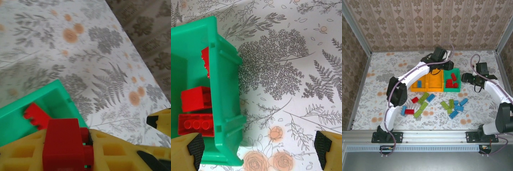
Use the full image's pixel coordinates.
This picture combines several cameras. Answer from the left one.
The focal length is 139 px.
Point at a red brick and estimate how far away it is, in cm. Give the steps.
Location: (61, 142)
Endpoints: (44, 144), (92, 144)
Apparent size = 92 - 44 = 48 px
True size: about 2.4 cm
Distance = focal length * true size / apparent size = 139 * 2.4 / 48 = 6.9 cm
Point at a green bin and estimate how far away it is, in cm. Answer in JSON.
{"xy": [14, 124], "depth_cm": 22.7}
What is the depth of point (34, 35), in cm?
29.6
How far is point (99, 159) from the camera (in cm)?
5.8
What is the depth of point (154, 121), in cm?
21.6
